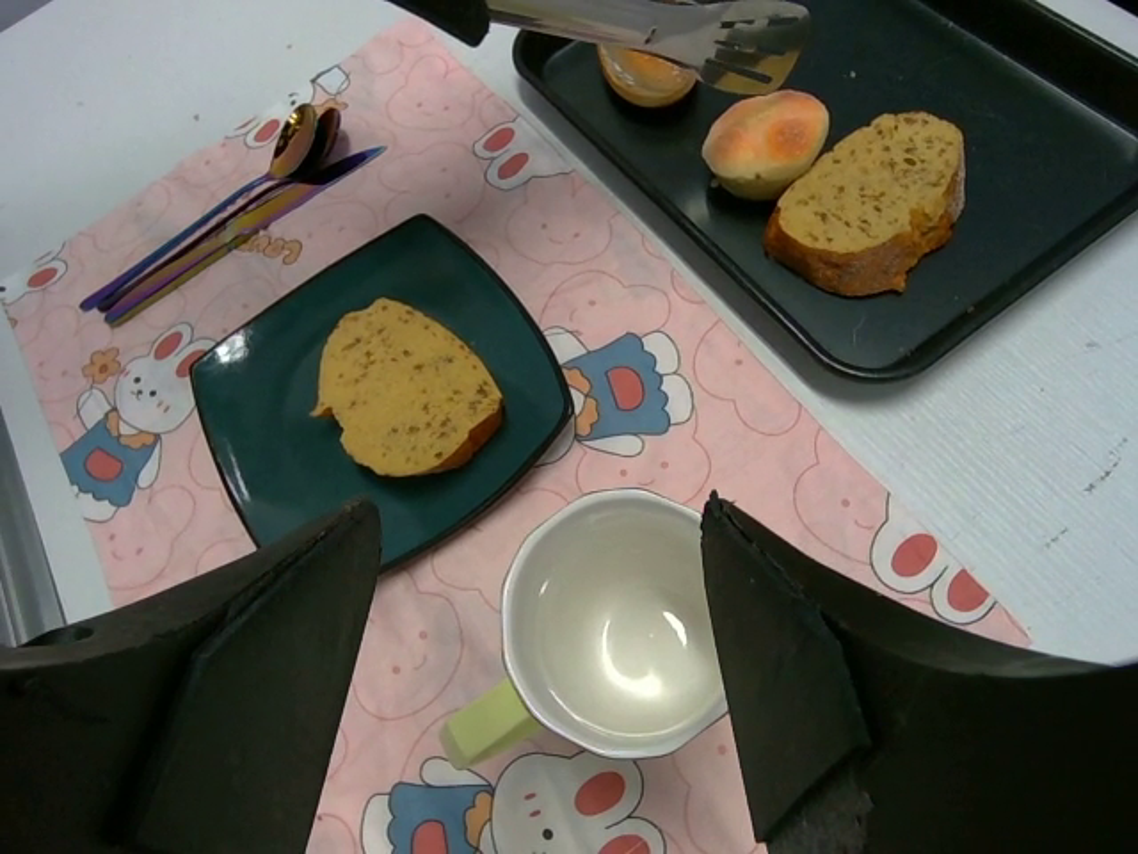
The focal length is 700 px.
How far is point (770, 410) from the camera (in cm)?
35.2
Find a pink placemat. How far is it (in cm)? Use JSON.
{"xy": [685, 418], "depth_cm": 35.9}
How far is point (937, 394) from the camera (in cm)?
33.9
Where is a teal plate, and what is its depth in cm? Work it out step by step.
Location: (287, 467)
Opposite edges: (233, 505), (524, 310)
Size in pixels = √((524 − 233)² + (505 − 310)²) = 350 px
True size ≈ 18.8 cm
Depth = focal length × true size ÷ size in pixels = 700 × 18.8 ÷ 350 = 37.6 cm
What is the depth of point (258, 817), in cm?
8.9
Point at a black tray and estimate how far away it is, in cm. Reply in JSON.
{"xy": [1041, 96], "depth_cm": 38.8}
